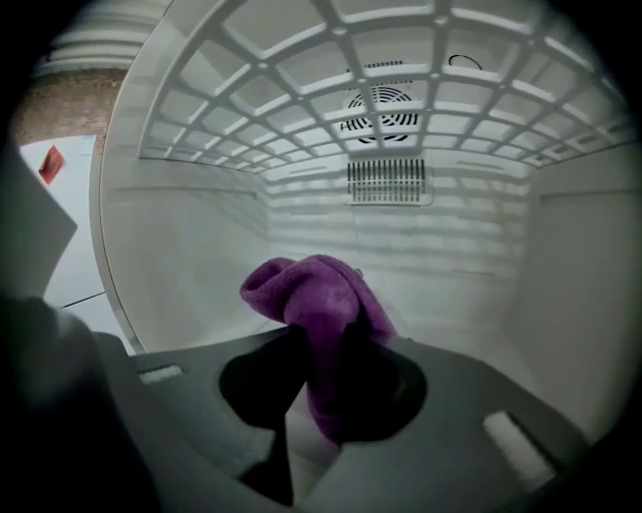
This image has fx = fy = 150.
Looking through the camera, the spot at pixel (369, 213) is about 16.7 centimetres away.
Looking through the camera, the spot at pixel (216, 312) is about 15.7 centimetres away.
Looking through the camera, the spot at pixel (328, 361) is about 8.6 centimetres away.
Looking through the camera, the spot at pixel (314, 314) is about 8.5 centimetres away.
